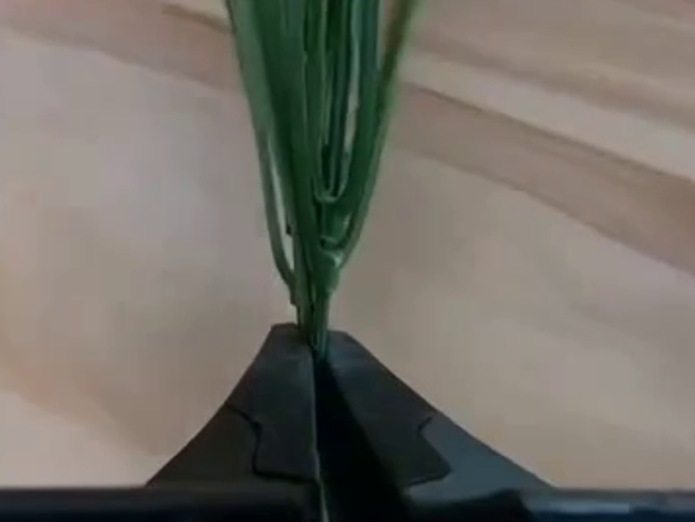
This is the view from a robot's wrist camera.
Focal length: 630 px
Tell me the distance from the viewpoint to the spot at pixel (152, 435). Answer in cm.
around 12.7 cm

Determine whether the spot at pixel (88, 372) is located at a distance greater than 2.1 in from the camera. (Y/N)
Y

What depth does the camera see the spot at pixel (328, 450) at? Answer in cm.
around 8.8 cm

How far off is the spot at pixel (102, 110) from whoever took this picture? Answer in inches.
around 4.9 in

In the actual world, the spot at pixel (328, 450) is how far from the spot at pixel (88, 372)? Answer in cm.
around 6.5 cm

